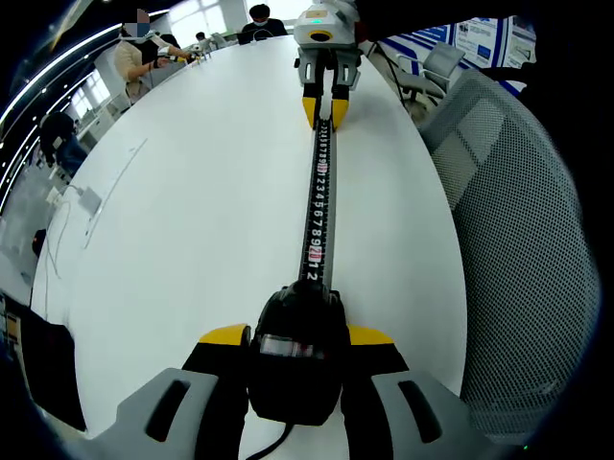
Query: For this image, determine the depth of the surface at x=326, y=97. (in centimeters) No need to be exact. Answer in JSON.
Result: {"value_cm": 33}
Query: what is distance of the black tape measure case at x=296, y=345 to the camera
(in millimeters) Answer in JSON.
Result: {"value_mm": 76}
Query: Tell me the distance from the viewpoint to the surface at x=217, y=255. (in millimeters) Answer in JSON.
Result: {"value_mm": 193}
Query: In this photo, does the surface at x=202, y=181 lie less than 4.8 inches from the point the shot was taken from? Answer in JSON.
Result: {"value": false}
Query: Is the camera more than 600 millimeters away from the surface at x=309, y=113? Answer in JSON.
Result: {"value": false}
